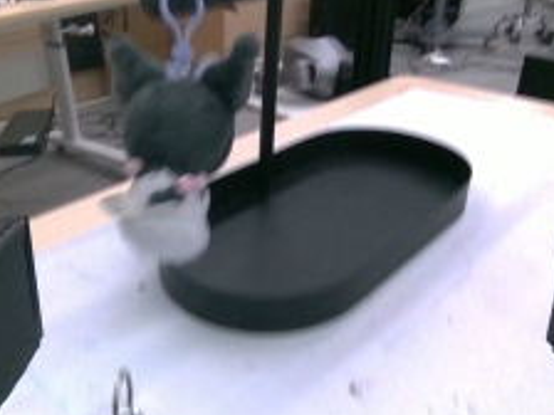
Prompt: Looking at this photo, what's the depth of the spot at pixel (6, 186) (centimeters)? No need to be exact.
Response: 189 centimeters

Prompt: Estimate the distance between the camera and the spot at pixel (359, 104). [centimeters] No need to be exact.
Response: 74 centimeters

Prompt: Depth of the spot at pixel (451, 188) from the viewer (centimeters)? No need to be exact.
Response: 49 centimeters

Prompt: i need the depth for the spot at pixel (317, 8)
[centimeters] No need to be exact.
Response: 330 centimeters

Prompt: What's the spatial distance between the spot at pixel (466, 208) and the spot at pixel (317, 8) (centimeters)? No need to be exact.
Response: 309 centimeters

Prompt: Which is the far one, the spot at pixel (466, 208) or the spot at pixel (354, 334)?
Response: The spot at pixel (466, 208)

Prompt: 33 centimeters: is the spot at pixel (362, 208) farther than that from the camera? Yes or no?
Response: Yes

